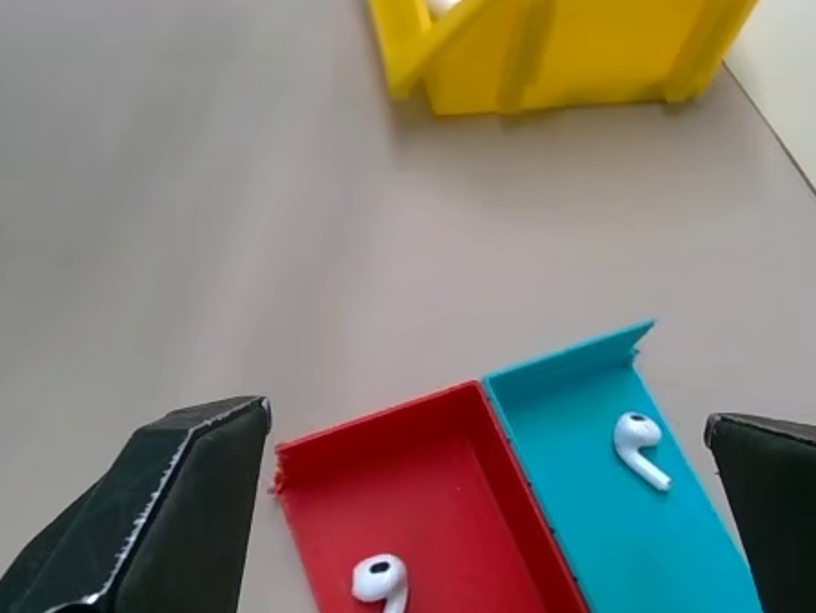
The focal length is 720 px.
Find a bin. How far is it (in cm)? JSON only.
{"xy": [577, 22], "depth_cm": 30.1}
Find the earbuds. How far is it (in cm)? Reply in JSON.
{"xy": [380, 592], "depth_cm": 23.7}
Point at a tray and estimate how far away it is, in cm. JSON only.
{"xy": [415, 482], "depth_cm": 26.3}
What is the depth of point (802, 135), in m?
0.371
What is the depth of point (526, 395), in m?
0.276
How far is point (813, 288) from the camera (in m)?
0.328
